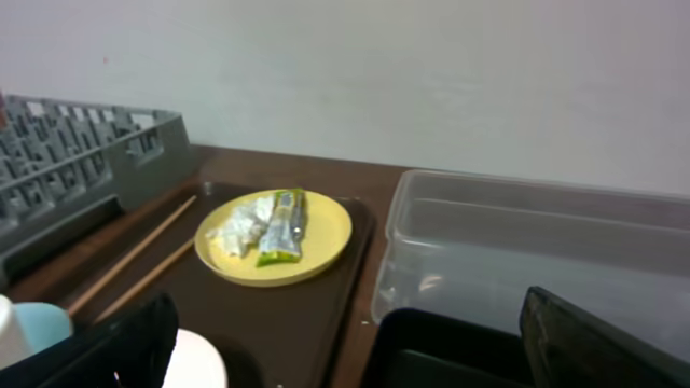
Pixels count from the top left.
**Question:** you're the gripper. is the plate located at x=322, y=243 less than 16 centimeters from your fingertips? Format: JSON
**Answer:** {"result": false}

